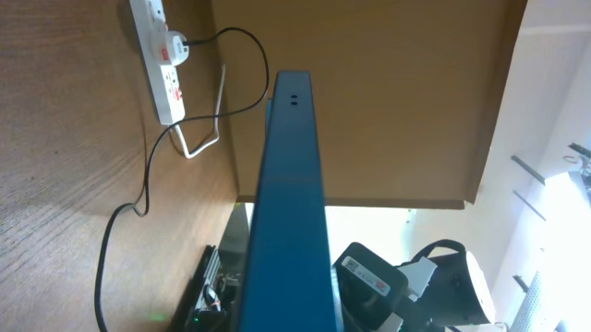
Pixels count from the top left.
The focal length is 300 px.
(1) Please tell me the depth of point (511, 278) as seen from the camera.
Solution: 2.949m
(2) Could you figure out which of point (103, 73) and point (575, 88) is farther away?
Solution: Point (575, 88)
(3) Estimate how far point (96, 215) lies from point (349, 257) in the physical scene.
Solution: 0.330m
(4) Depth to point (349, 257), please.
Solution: 0.189m
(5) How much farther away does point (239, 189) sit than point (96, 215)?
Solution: 0.684m
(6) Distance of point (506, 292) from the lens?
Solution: 2.988m
